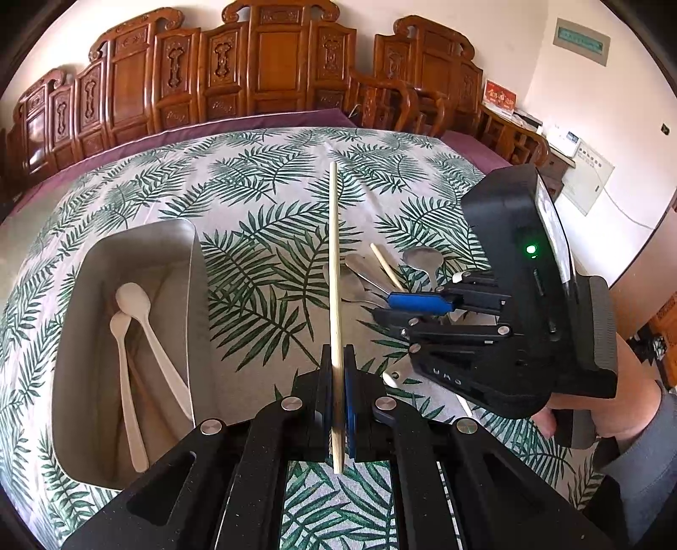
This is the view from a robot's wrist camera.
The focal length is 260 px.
(1) Compute the depth of the long wooden chopstick @ (335, 275) in camera coordinates. Answer in centimeters. Roughly is fine.
Solution: 14 centimetres
(2) Compute the depth of the leaf-print tablecloth @ (262, 237) in camera coordinates. Answer in centimeters. Roughly is fine.
Solution: 26 centimetres
(3) Compute the depth of the grey rectangular tray @ (193, 271) in camera coordinates. Answer in centimeters. Roughly is fine.
Solution: 16 centimetres
(4) Compute the depth of the point at (277, 479) in camera coordinates. Answer in centimeters. Roughly is fine.
Solution: 5 centimetres
(5) Compute the depth of the point at (359, 427) in camera coordinates. Answer in centimeters. Roughly is fine.
Solution: 7 centimetres
(6) Compute the depth of the point at (303, 291) in camera coordinates. Answer in centimeters. Roughly is fine.
Solution: 23 centimetres
